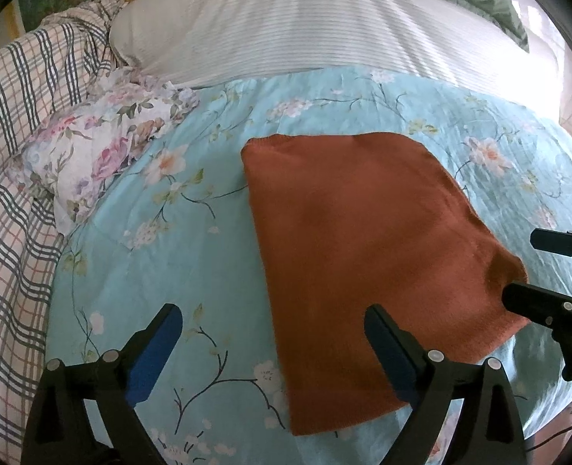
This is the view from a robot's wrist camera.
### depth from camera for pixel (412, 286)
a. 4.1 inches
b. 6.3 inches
b

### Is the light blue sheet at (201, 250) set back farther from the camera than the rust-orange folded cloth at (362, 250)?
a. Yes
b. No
a

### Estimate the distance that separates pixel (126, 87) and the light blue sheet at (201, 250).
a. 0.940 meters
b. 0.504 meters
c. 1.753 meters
b

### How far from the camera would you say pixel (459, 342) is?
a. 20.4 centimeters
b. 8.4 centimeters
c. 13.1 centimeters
c

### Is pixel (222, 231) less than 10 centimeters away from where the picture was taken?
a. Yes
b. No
b

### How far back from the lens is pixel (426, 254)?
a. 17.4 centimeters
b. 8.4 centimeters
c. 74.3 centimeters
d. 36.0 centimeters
a

